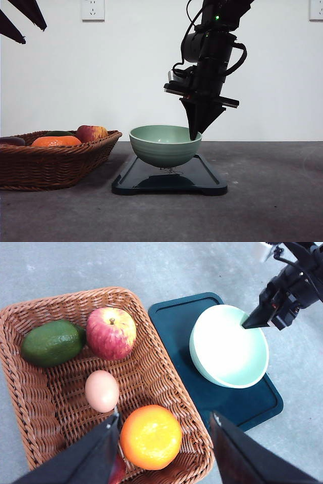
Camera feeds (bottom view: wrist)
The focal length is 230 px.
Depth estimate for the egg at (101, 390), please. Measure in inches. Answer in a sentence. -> The estimated depth of the egg at (101, 390) from the camera is 12.1 inches.
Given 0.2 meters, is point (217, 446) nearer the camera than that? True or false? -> true
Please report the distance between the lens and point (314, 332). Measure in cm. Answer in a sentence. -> The camera is separated from point (314, 332) by 52.1 centimeters.
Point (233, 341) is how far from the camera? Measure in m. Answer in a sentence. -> From the viewpoint of this photo, point (233, 341) is 0.418 meters away.
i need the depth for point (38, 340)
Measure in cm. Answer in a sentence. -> The camera sees point (38, 340) at a depth of 30.0 centimeters.
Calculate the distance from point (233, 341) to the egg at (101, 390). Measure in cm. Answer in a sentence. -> As the crow flies, point (233, 341) to the egg at (101, 390) is 24.7 centimeters.
